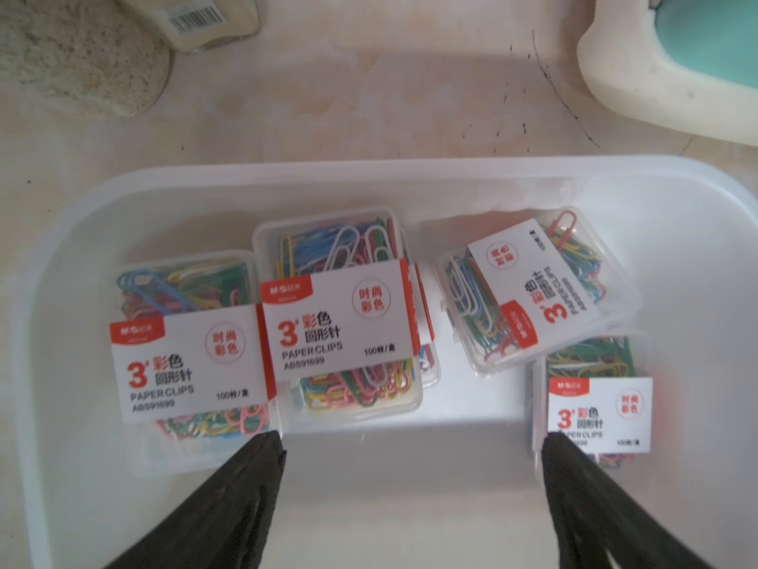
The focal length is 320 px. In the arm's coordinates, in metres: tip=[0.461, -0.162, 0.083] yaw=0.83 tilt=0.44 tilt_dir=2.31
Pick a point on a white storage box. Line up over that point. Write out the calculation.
White storage box: pixel (416, 489)
Going straight down, the gripper lands at: (402, 420)
Gap right in the image ≈ 0.008 m
Gap up in the image ≈ -0.055 m
Image right, in the arm's axes = (cos(yaw), sin(yaw)) = (cos(0.83), sin(0.83)) = (0.675, 0.738)
Image up, in the arm's axes = (-sin(yaw), cos(yaw)) = (-0.738, 0.675)
Move = gap right · image right + gap up · image up = 0.008 · (0.675, 0.738) + (-0.055) · (-0.738, 0.675) = (0.046, -0.031) m
New position = tip + move = (0.461, -0.162) + (0.046, -0.031) = (0.507, -0.193) m
Distance to move = √(0.046² + (-0.031)²) = 0.055 m
Lined up to begin with (within 0.02 m)? 0.055 ≥ 0.02, so no
